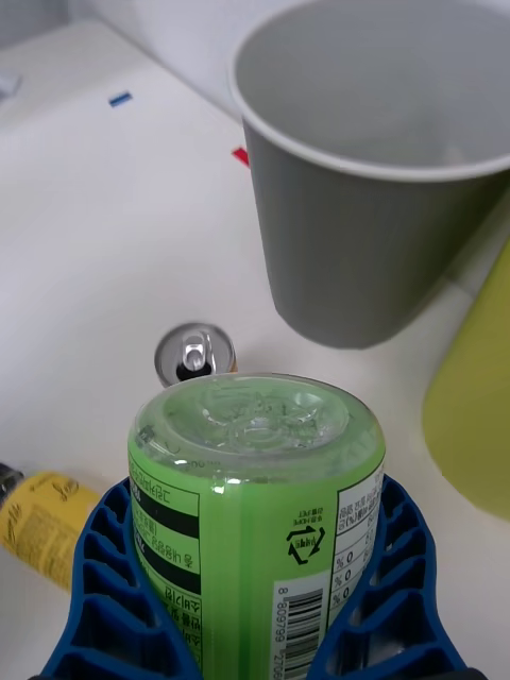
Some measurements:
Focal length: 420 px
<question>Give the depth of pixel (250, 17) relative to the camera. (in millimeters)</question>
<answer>454</answer>
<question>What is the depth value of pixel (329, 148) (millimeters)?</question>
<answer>372</answer>
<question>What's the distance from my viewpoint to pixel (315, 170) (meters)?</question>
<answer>0.221</answer>
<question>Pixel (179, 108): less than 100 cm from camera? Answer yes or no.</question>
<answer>Yes</answer>
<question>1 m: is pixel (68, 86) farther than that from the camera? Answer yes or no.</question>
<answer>No</answer>
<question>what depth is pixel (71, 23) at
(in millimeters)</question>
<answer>714</answer>
